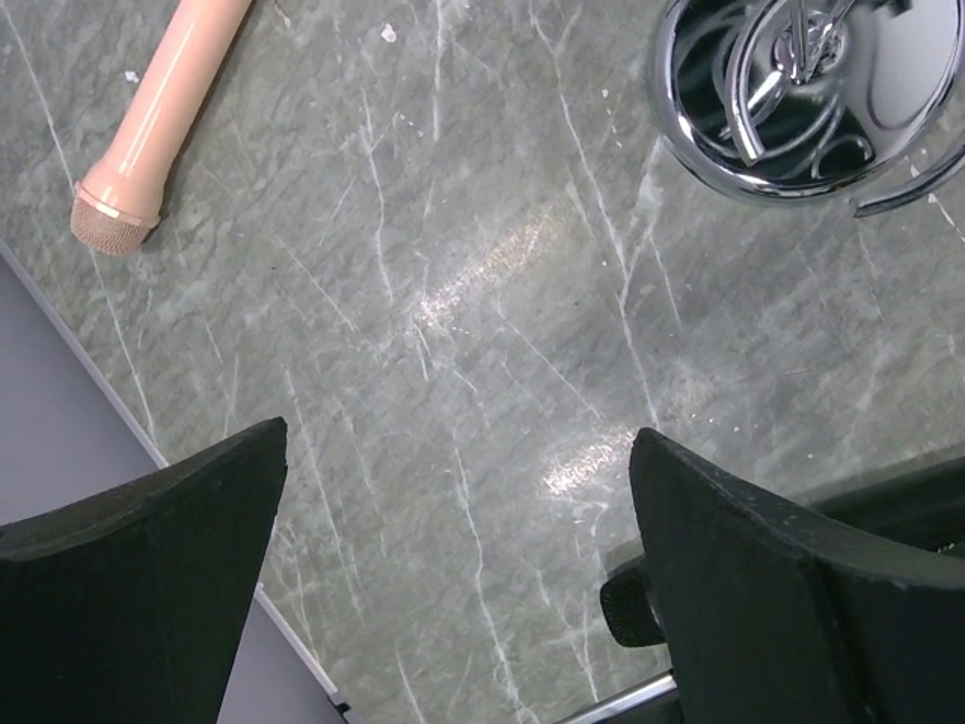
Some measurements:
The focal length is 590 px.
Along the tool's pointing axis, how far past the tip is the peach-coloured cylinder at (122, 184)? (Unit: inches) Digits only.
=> 9.4
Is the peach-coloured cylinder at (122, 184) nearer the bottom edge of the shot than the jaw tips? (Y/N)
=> N
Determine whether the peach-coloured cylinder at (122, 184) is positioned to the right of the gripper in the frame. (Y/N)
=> N
